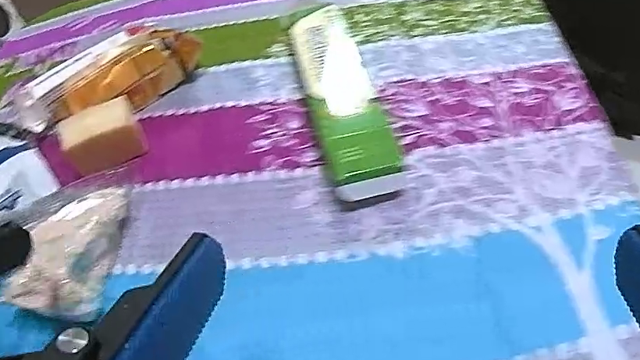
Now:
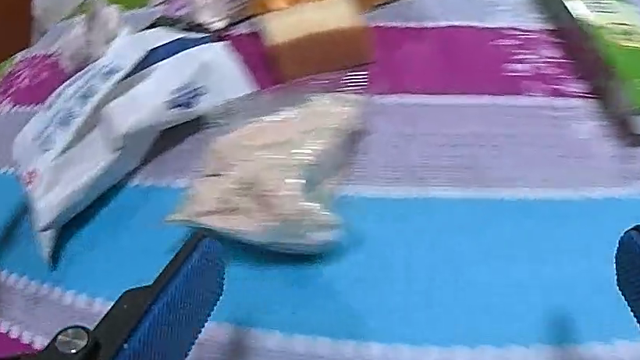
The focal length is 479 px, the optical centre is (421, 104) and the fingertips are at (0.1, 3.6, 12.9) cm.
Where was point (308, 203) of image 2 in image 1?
[73, 285]
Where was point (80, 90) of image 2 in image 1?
out of view
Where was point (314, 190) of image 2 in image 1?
[81, 274]
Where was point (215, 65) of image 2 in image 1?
[28, 171]
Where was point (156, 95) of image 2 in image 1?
out of view
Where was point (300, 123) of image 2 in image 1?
[76, 219]
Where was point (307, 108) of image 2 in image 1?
[85, 204]
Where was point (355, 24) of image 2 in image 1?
[126, 123]
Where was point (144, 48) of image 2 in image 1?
out of view
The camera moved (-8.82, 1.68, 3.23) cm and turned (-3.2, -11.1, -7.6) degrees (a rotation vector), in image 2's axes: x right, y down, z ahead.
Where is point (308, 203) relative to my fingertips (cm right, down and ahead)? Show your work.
In image 1: (73, 285)
Lens distortion: too large to triangulate
Depth ≈ 15.3 cm
Right of the camera ≈ -3.8 cm
Down from the camera ≈ 3.3 cm
From the fingertips = (right, down, depth) - fingertips = (-3.8, 3.3, 15.3) - (0.1, 3.6, 12.9) = (-3.9, -0.3, 2.4) cm
Is that point where the fingertips would close? no
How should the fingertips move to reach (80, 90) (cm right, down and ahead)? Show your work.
In image 1: out of view, so can't triangulate
Depth ≈ 18.1 cm
Right of the camera ≈ -15.9 cm
Down from the camera ≈ -0.7 cm
From the fingertips = (right, down, depth) - fingertips = (-15.9, -0.7, 18.1) - (0.1, 3.6, 12.9) = (-16.0, -4.3, 5.2) cm
Is that point where the fingertips would close? no
